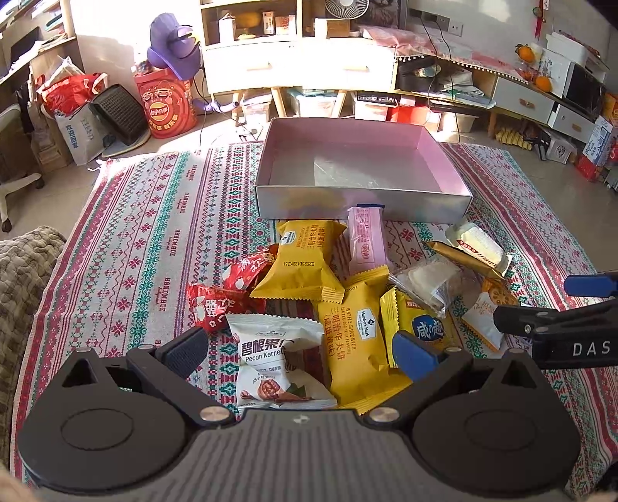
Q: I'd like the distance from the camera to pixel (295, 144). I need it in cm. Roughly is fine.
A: 43 centimetres
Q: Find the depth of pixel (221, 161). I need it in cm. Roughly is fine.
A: 41 centimetres
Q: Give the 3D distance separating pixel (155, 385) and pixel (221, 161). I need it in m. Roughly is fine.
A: 0.40 metres
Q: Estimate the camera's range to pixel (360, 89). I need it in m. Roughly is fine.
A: 1.05 metres
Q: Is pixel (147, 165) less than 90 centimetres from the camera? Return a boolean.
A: True
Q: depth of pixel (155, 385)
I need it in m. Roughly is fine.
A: 0.07 metres
